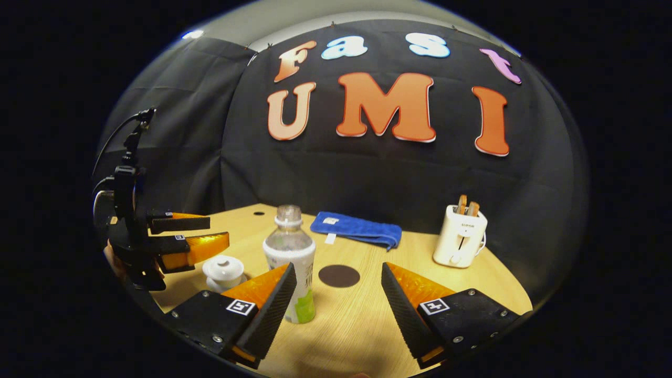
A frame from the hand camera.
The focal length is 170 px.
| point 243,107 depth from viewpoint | 718 mm |
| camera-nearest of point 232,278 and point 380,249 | point 232,278 |
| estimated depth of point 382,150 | 519 mm |
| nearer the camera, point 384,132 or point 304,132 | point 384,132 |
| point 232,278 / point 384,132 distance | 581 mm |
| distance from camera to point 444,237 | 344 mm |
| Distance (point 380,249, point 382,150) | 349 mm |
